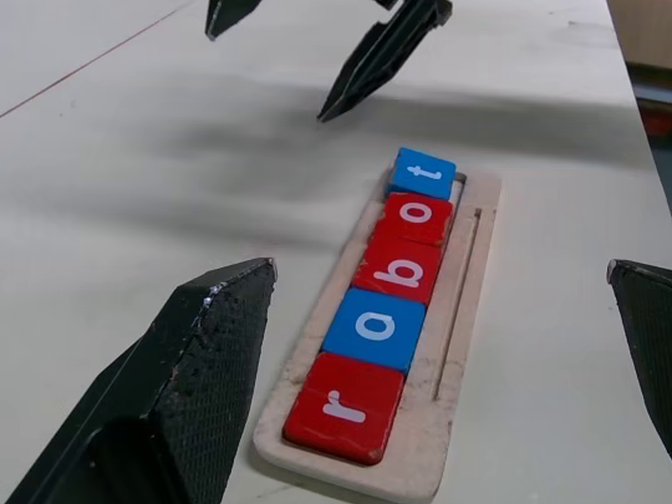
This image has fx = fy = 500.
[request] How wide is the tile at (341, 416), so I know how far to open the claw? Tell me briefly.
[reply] Width-wise, the tile at (341, 416) comes in at 3.2 cm.
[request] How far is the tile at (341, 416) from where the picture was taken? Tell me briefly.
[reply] The tile at (341, 416) appears at a camera distance of 15.7 cm.
